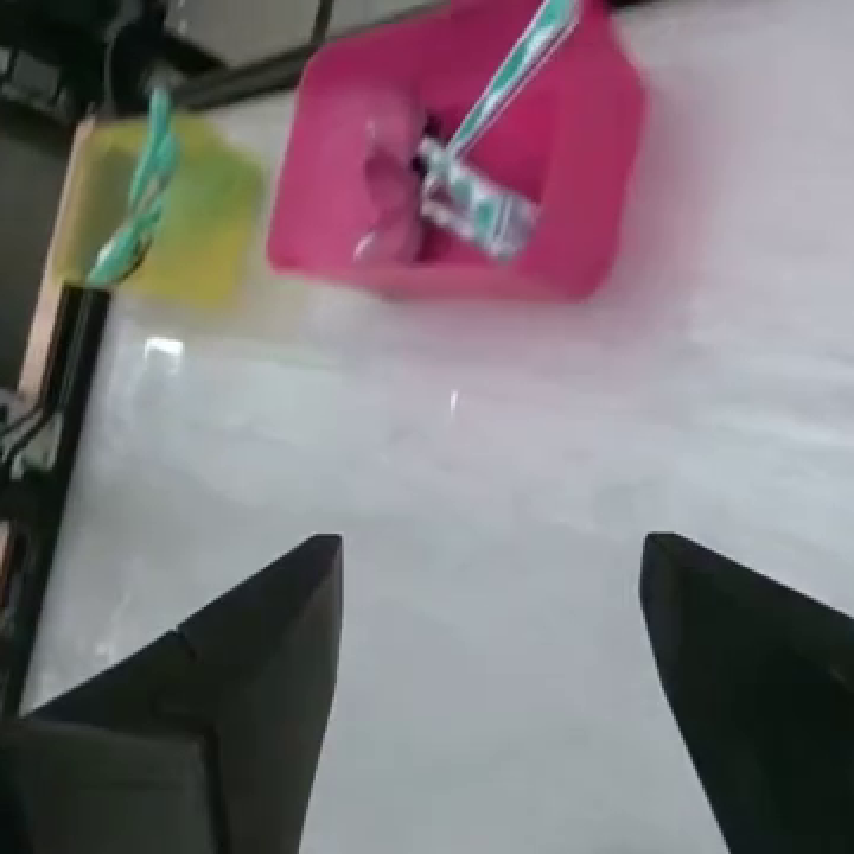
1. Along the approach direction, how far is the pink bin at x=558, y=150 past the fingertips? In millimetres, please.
221mm
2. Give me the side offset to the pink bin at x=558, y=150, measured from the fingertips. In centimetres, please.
right by 4.4cm
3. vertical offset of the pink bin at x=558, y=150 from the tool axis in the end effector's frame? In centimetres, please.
up by 5.4cm
